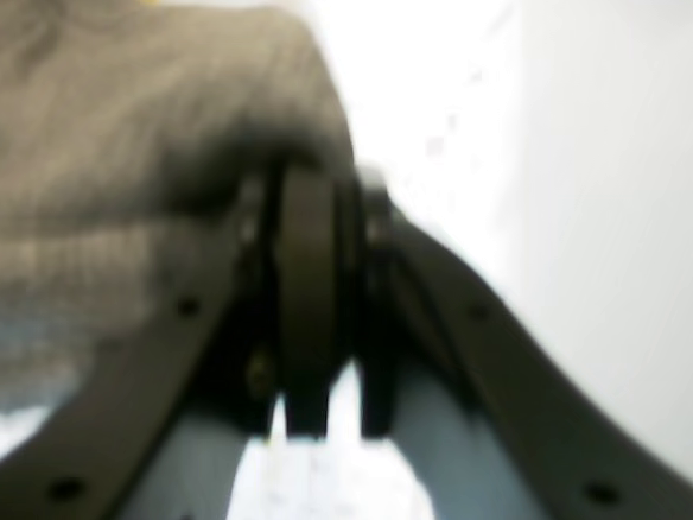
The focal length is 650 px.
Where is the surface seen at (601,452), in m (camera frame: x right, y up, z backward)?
(0.025, -0.019, -0.064)

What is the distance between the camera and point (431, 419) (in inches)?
3.26

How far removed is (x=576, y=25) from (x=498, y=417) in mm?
269

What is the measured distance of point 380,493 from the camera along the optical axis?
1.104ft

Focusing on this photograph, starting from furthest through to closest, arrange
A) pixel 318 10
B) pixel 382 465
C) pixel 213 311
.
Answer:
1. pixel 382 465
2. pixel 318 10
3. pixel 213 311

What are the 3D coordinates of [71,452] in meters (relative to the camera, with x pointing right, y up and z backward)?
(-0.027, -0.019, -0.062)

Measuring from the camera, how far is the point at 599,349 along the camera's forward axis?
351mm

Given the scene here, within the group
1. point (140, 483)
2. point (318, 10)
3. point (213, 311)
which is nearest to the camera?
point (140, 483)

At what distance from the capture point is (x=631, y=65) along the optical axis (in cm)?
30.6

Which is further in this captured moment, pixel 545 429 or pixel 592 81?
pixel 592 81

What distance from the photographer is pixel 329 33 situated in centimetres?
26.2

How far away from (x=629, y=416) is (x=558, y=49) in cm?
20.8

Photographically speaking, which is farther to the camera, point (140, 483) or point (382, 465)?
point (382, 465)

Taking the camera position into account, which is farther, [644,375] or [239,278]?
[644,375]

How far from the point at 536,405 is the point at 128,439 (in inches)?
1.65

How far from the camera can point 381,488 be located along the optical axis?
33.6 centimetres

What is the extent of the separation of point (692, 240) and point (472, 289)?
1.013 feet

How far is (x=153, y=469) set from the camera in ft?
0.205

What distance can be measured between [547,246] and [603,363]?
0.080 meters

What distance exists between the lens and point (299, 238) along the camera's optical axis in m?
0.093

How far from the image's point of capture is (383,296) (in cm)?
9.1

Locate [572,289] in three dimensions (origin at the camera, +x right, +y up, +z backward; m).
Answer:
(0.115, -0.015, -0.334)
